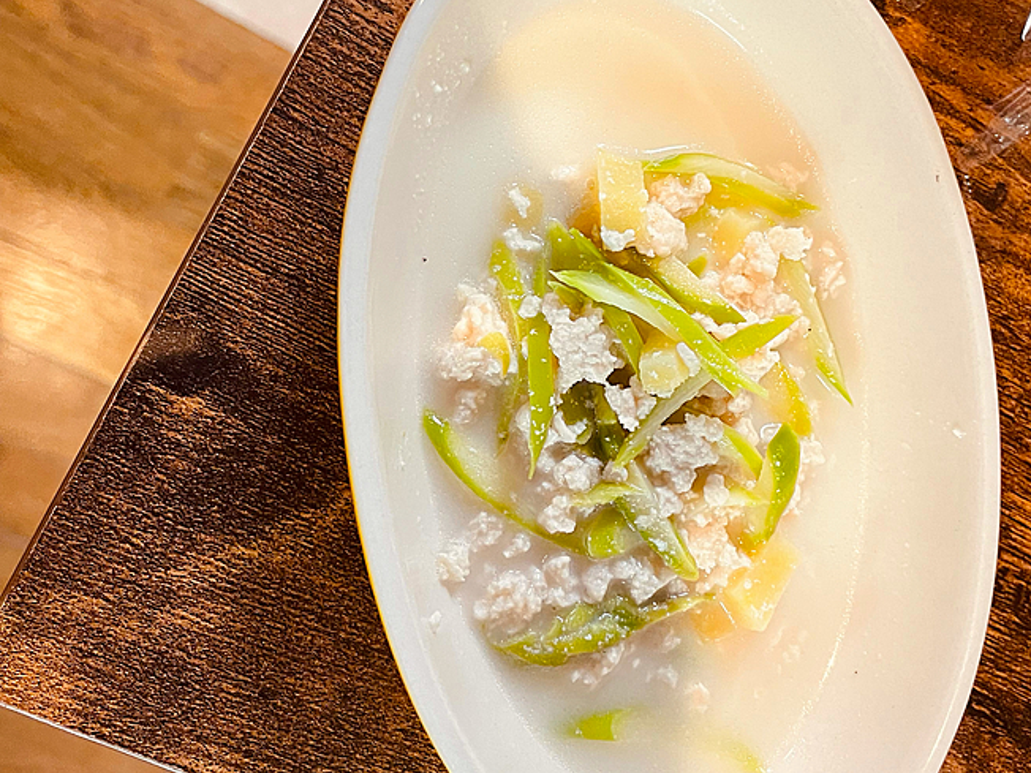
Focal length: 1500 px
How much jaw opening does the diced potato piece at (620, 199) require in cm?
~1.1 cm

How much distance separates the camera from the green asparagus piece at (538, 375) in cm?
~33.3 cm

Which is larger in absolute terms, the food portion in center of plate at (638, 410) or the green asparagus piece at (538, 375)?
the food portion in center of plate

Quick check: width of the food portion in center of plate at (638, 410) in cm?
~9.0 cm

